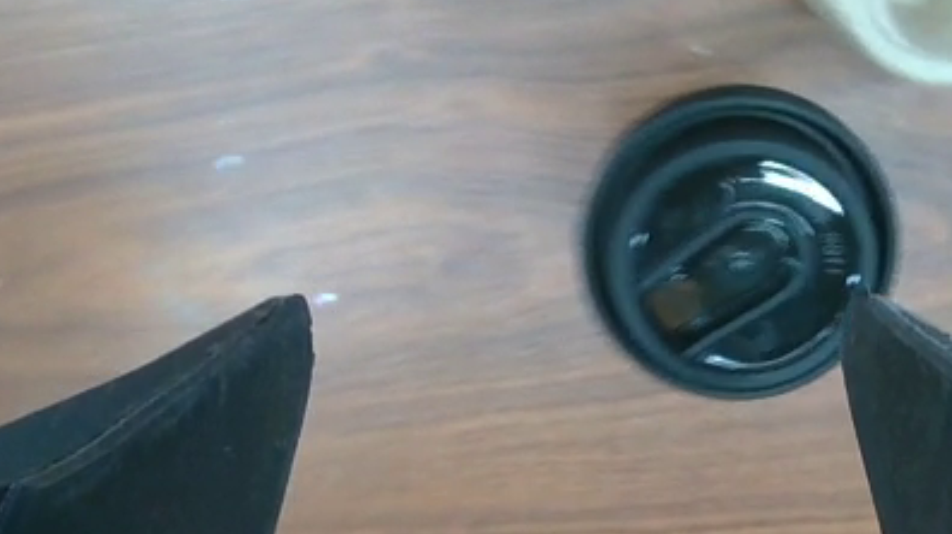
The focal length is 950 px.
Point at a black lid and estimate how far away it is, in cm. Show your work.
Pixel: (741, 212)
Endpoints: (650, 366), (824, 112)
Apparent size = sqrt((824 - 650)^2 + (366 - 112)^2) = 308 px
Physical size ≈ 8.2 cm
Depth = focal length * physical size / apparent size = 950 * 8.2 / 308 = 25.3 cm
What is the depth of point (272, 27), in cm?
35.2
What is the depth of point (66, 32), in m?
0.356
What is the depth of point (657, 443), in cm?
38.4
